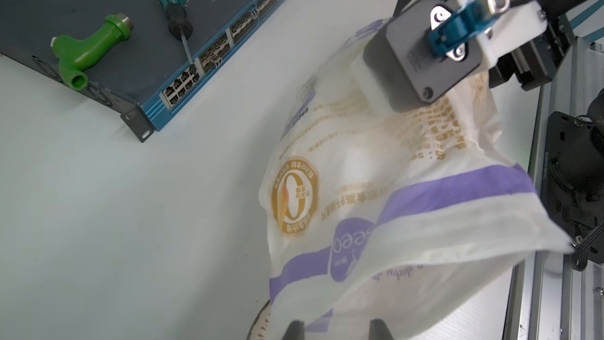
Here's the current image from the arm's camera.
Input: how much sideways and how much vertical for the gripper to target the bag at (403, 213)
Output: right 2.5 cm, then up 2.9 cm
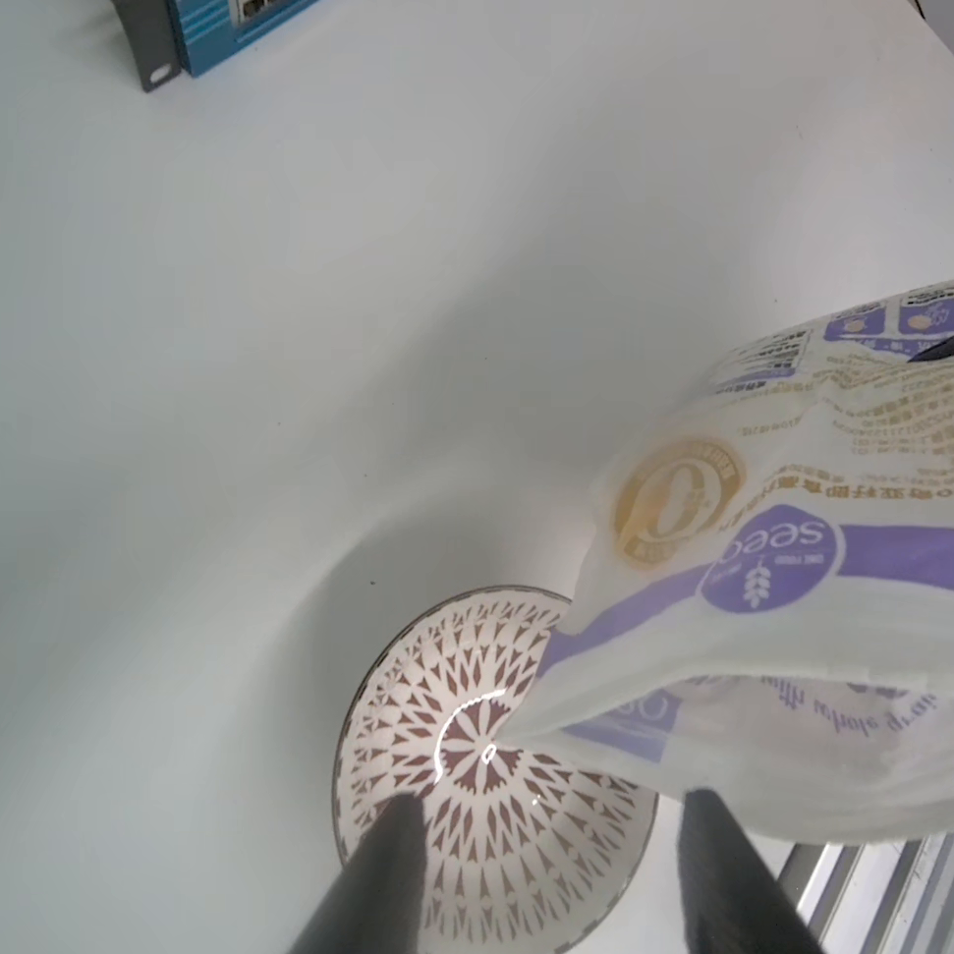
Input: how much sideways and how much vertical for the gripper to target the small round white lattice-patterned bowl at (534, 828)
Output: left 0.5 cm, then down 15.4 cm
